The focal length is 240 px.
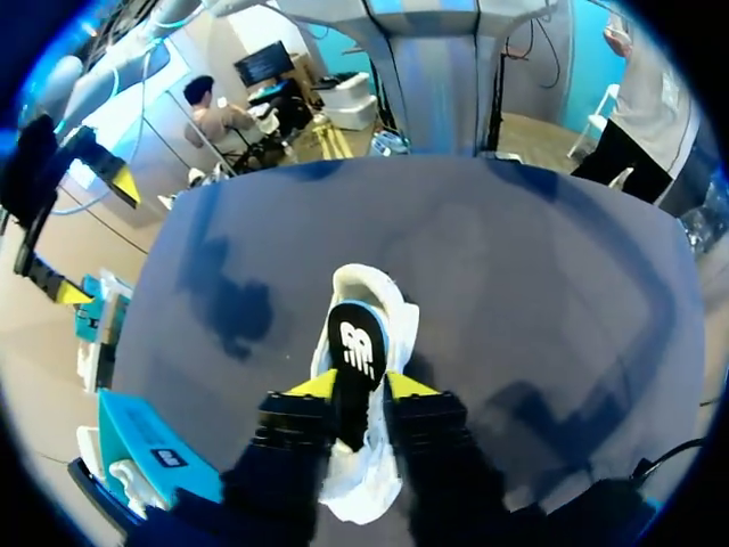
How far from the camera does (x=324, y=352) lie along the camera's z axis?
0.219 metres

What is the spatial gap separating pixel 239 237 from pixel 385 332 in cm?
38.9

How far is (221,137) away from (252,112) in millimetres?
479

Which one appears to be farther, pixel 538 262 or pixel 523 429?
pixel 538 262

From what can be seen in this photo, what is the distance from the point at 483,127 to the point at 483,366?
0.754 m

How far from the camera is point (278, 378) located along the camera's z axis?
30.3 centimetres

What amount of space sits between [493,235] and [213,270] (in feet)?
1.685

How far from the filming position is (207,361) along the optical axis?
34.5 centimetres

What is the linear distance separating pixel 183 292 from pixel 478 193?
623 millimetres

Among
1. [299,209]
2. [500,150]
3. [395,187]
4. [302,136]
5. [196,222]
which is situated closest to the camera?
[395,187]

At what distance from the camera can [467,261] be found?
0.305 metres

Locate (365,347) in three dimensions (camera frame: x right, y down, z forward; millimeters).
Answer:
(2, 60, 207)

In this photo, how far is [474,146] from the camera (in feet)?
2.199

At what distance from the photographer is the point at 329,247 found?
1.218ft

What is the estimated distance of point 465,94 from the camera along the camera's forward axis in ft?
1.554

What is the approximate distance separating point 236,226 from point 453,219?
43.2 cm

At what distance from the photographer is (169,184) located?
4.483 ft

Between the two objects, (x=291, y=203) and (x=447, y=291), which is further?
(x=291, y=203)

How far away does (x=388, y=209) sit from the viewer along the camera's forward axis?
14.73 inches

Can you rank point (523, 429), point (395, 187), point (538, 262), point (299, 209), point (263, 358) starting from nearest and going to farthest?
point (523, 429) < point (538, 262) < point (263, 358) < point (395, 187) < point (299, 209)

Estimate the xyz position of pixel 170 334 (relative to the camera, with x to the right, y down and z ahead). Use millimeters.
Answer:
(-427, 123, 399)

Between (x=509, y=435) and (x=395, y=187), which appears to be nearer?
(x=509, y=435)

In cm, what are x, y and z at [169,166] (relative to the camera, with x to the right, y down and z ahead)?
(-155.0, -89.8, 130.3)
